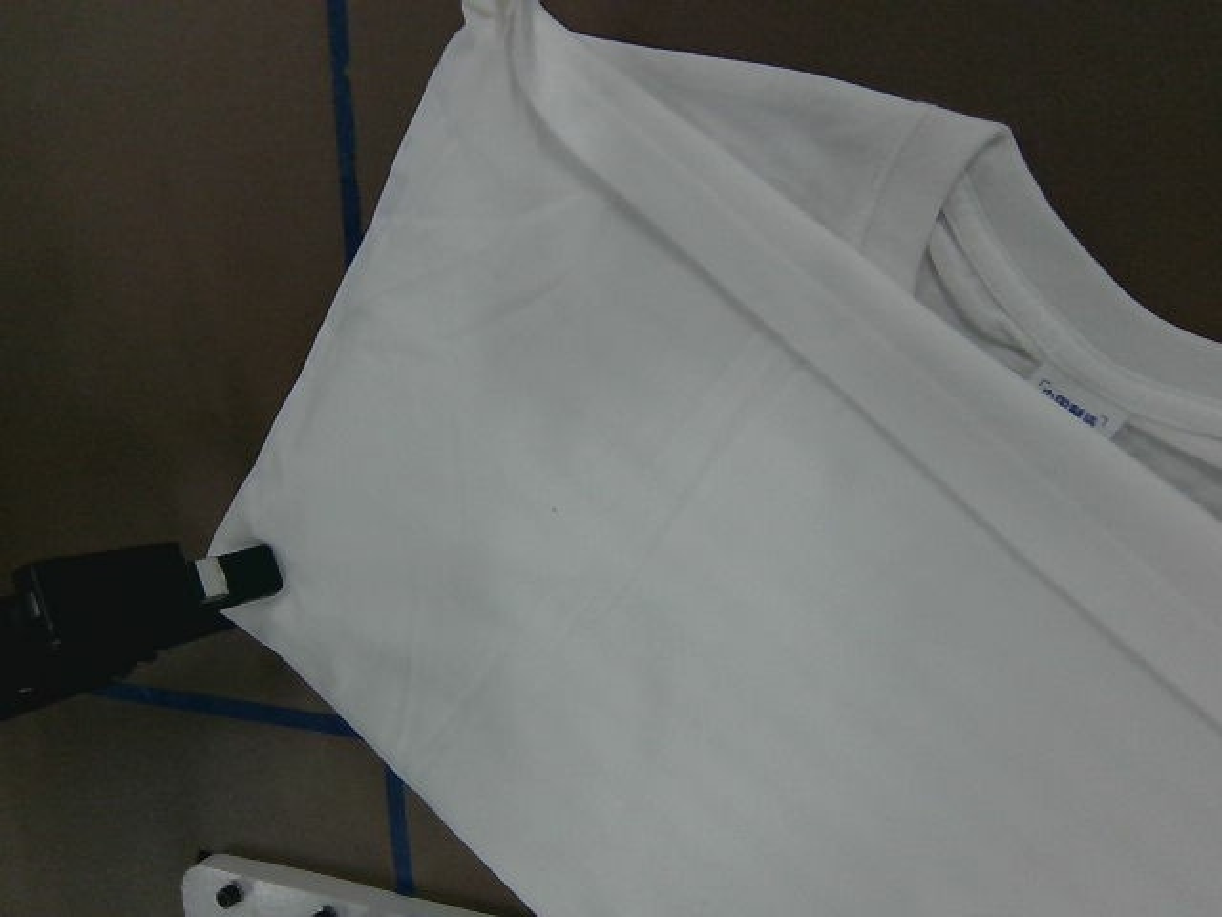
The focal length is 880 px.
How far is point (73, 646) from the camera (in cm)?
32.1
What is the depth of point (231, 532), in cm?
41.6
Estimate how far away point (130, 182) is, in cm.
42.2
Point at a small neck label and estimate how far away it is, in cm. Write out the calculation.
Pixel: (1072, 396)
Opposite edges: (1034, 374), (1120, 427)
Size in the image = sqrt((1120 - 1034)^2 + (427 - 374)^2) = 101 px
Physical size: about 3.0 cm
Distance from the camera = focal length * physical size / size in the image = 880 * 3.0 / 101 = 26.1 cm
